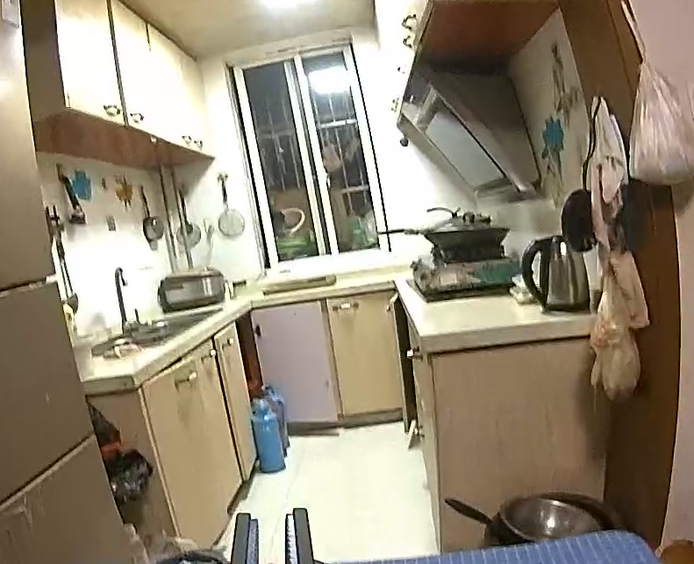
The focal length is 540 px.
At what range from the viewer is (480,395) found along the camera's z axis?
4.508ft

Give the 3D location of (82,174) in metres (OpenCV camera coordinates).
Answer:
(-1.221, -0.557, 2.315)

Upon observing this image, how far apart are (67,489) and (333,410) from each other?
82.31 inches

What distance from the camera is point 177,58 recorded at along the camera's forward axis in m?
2.719

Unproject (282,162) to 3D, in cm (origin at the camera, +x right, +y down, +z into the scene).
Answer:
(-39.0, -76.2, 335.7)

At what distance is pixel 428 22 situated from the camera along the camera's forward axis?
146.2 centimetres

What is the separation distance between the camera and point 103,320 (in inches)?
88.87

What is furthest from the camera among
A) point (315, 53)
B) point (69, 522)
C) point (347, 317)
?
point (315, 53)

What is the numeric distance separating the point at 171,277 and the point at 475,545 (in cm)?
218.8

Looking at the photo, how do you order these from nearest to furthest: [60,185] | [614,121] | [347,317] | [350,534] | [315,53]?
[614,121] → [350,534] → [60,185] → [347,317] → [315,53]

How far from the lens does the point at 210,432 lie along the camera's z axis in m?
1.938

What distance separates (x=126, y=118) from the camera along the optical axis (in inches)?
77.49

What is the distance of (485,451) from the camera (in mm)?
1400

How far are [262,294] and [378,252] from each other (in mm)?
820

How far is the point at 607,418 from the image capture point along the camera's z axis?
1368mm

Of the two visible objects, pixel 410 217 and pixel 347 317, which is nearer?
pixel 347 317

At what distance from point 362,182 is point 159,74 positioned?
1.433m

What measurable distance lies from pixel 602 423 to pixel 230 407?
4.909 feet

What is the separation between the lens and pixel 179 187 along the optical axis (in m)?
3.223

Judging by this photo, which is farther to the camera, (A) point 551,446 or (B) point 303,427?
(B) point 303,427

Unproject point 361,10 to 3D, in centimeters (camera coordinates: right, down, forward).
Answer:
(13.5, -158.1, 286.0)

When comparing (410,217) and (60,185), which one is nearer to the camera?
(60,185)

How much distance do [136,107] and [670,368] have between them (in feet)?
6.954
